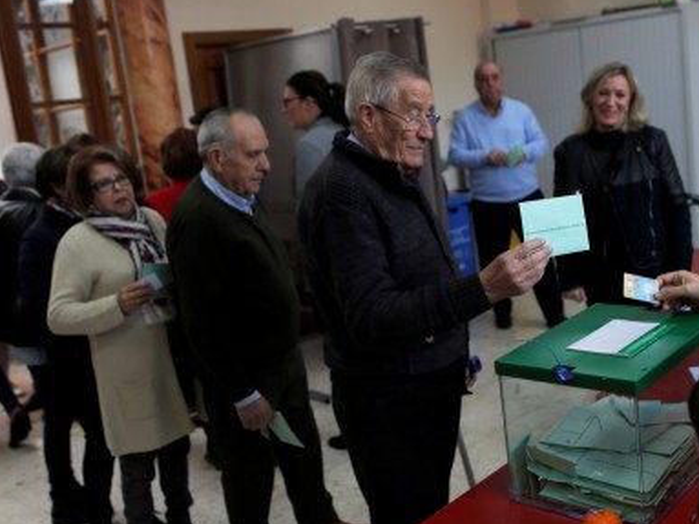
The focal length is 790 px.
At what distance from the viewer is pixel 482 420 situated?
3602 millimetres

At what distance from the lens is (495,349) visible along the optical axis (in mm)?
4504

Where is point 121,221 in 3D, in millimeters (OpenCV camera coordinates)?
(-680, -120, 2410)

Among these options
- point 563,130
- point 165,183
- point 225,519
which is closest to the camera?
point 225,519

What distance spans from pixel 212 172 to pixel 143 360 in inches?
26.5

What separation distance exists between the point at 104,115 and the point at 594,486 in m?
4.06

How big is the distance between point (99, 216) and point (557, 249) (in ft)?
4.75

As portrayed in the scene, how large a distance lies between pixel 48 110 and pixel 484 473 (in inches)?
126

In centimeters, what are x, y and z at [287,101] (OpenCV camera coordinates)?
(-29, -75, 370)

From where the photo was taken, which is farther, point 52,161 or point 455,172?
point 455,172

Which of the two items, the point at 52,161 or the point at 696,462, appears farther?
the point at 52,161

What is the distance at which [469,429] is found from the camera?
3.52 metres

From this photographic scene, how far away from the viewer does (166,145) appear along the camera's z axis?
3441mm

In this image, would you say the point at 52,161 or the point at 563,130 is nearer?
the point at 52,161

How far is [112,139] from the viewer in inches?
189

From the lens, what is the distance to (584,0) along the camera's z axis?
6258mm

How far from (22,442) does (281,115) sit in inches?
88.9

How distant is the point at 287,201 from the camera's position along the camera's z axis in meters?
4.86

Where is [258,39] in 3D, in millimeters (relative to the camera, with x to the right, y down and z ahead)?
(-588, -1446, 5170)

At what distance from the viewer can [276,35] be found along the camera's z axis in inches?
203

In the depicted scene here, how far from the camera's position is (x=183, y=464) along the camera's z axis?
2.70 meters

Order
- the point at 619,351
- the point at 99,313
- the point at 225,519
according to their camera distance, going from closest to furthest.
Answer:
the point at 619,351 → the point at 99,313 → the point at 225,519

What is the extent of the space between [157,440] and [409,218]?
4.35 ft
